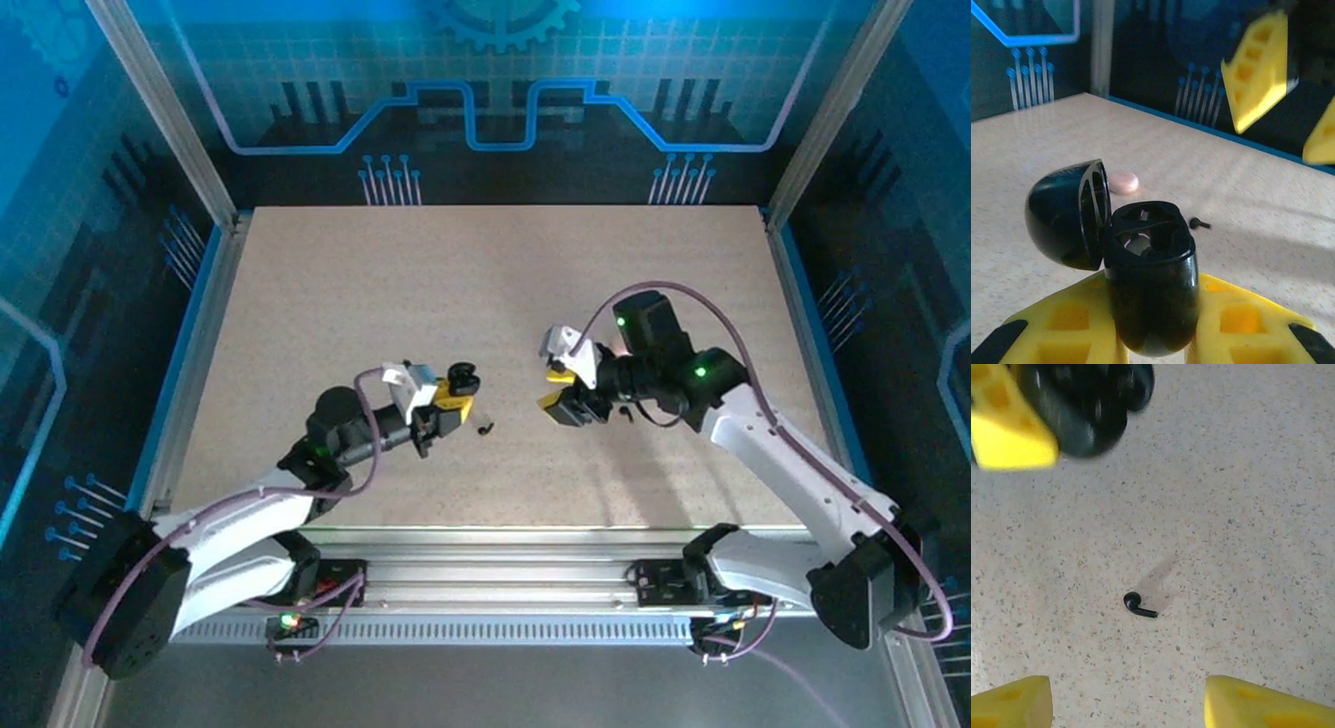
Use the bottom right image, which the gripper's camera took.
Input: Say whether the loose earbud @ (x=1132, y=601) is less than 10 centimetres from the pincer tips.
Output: no
